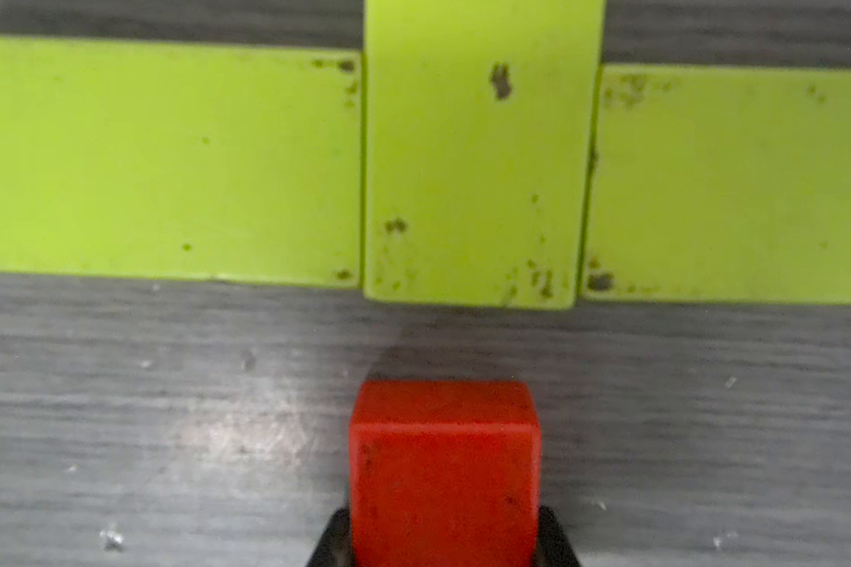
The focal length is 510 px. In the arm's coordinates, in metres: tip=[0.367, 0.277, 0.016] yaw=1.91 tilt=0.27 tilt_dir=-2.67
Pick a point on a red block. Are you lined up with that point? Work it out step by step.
Red block: at (446, 452)
Where the gripper would land: (451, 532)
Gap right in the picture ~ 0.000 m
Gap up in the picture ~ 0.025 m
Picture right, in the arm's axes = (cos(yaw), sin(yaw)) = (cos(1.91), sin(1.91)) = (-0.333, 0.943)
Picture up, in the arm's axes = (-sin(yaw), cos(yaw)) = (-0.943, -0.333)
Move = gap right * picture right + gap up * picture up = 0.000 * (-0.333, 0.943) + 0.025 * (-0.943, -0.333) = (-0.024, -0.008) m
Target = tip + move = (0.367, 0.277) + (-0.024, -0.008) = (0.343, 0.269) m
Distance to move = sqrt((-0.024)**2 + (-0.008)**2) = 0.025 m
Lined up (within 0.02 m)? 0.025 >= 0.02, so no
